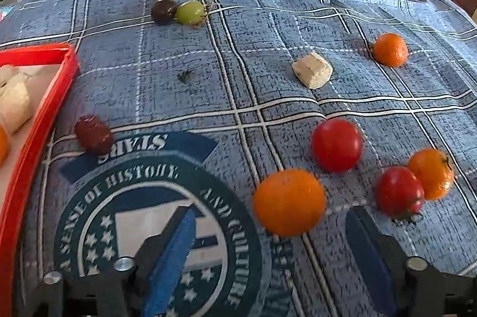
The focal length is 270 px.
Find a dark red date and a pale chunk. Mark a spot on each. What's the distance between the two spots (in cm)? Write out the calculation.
Dark red date: pixel (93, 134), depth ≈ 13.9 cm
Pale chunk: pixel (312, 69), depth ≈ 19.8 cm
Gap in the image plane ≈ 14.9 cm
Depth gap = 19.8 - 13.9 = 5.9 cm
Distance = √(gap in the image plane² + depth gap²) = √(14.9² + 5.9²) = 16.0 cm
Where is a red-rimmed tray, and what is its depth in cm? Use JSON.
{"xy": [66, 60], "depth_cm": 15.4}
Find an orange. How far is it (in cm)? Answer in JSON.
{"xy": [431, 173], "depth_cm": 14.5}
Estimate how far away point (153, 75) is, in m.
0.194
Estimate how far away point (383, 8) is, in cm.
34.9
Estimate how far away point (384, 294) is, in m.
0.068
